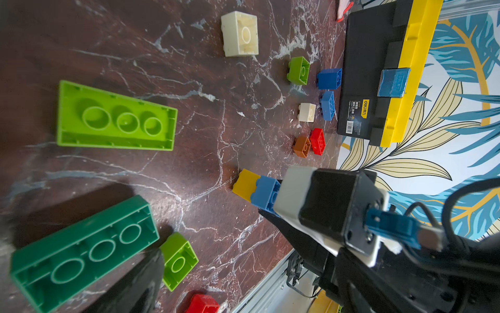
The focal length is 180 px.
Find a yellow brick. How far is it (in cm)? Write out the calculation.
Position in the image: (245, 184)
Opposite edges: (240, 197), (251, 172)
Size in pixels = √((251 - 240)² + (197 - 172)²) = 27 px
True size ≈ 3.2 cm
Depth = focal length · true size / size in pixels = 180 · 3.2 / 27 = 21.3 cm
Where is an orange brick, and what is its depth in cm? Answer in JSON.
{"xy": [301, 146], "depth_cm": 34.1}
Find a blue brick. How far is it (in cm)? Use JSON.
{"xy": [266, 194], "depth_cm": 18.5}
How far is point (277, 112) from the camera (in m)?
0.29
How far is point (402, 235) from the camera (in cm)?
6.9
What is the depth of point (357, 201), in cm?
7.6
